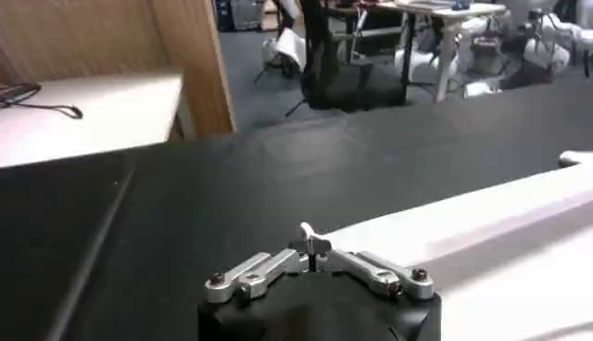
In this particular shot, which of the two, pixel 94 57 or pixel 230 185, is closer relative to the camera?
pixel 230 185

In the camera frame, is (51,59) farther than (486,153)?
Yes

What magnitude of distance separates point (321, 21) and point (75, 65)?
1.08 meters

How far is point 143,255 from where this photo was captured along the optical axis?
34.7 cm

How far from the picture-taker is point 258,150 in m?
0.52

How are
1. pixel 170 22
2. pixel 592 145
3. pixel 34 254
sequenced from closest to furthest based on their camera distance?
pixel 34 254, pixel 592 145, pixel 170 22

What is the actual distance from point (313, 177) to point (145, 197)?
0.796 feet

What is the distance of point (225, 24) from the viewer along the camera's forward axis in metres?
5.98

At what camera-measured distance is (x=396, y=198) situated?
397 millimetres

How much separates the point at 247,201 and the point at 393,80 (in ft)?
5.17

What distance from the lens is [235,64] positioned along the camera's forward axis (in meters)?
4.11

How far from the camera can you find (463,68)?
310.2 centimetres

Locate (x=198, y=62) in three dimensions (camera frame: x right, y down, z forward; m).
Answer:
(-0.319, -0.361, 1.017)

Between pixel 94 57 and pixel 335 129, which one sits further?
pixel 94 57

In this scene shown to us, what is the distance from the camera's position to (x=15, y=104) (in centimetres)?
84.3

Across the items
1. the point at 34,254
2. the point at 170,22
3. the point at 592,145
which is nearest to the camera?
the point at 34,254

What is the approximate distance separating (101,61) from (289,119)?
1.62 m

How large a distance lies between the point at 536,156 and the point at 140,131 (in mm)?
723

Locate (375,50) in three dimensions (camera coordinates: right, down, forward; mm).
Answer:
(1029, -1521, 3858)

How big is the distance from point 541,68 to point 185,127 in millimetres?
2185

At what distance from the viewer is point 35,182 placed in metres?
0.49

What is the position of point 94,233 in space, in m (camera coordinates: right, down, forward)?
(-0.252, 0.079, 0.381)

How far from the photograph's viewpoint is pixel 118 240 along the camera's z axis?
0.37m
